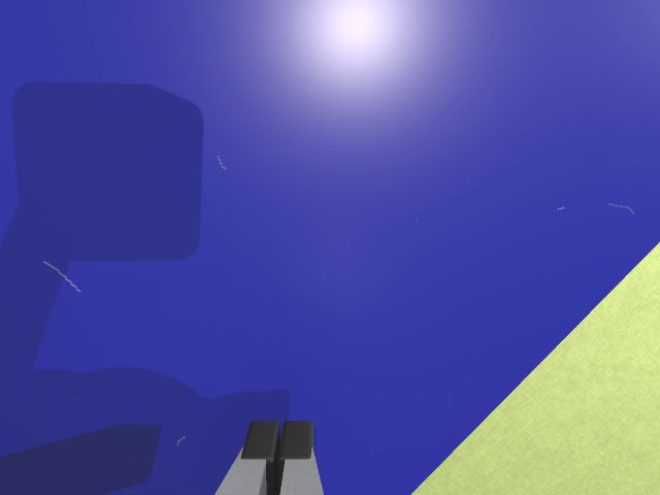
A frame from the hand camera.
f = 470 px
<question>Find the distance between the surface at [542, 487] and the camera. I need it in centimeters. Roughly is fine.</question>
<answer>122 cm</answer>
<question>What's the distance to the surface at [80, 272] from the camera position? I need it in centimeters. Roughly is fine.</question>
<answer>13 cm</answer>
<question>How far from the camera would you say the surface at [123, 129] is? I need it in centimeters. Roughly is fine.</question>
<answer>12 cm</answer>
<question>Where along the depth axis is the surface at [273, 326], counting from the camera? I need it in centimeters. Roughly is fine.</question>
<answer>14 cm</answer>
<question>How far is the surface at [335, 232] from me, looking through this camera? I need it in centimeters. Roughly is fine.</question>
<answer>13 cm</answer>
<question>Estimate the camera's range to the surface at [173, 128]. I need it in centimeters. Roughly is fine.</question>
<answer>12 cm</answer>
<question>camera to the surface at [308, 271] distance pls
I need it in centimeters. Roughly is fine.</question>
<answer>14 cm</answer>
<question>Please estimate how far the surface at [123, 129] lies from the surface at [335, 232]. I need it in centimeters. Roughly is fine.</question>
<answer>6 cm</answer>
